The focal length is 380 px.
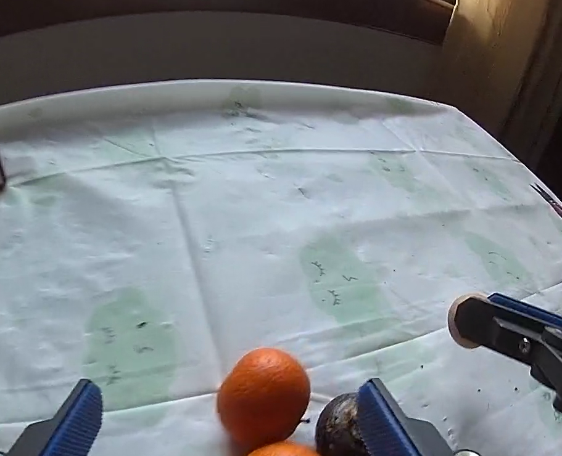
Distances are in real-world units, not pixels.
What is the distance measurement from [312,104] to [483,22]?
2.046ft

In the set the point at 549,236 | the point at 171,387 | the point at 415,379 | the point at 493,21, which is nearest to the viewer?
the point at 171,387

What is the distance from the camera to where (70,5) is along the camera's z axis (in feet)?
1.500

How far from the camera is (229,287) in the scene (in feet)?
0.656

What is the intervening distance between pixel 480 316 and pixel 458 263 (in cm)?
12.1

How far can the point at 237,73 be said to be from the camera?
2.082ft

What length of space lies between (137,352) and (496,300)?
0.585ft

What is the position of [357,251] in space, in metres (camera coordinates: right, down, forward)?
(0.049, 0.014, 0.242)

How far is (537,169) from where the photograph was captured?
890 mm

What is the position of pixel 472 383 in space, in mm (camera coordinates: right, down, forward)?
(110, 81, 180)

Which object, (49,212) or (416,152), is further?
(416,152)

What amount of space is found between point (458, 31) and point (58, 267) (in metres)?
0.879

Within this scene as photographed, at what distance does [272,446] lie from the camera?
11.3cm

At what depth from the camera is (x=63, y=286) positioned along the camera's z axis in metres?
0.178

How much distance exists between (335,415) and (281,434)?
0.025 m

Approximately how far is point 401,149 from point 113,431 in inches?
13.87

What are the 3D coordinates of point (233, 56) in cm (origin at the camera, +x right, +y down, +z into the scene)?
(-7.3, -30.3, 61.4)

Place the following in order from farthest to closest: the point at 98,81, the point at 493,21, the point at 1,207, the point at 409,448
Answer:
the point at 493,21 → the point at 98,81 → the point at 1,207 → the point at 409,448

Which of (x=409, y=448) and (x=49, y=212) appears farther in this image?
(x=49, y=212)

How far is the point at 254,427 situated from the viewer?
12.4 centimetres

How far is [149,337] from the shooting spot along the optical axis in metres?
0.167

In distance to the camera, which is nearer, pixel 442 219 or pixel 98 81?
pixel 442 219

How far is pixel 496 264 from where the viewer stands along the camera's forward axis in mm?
266
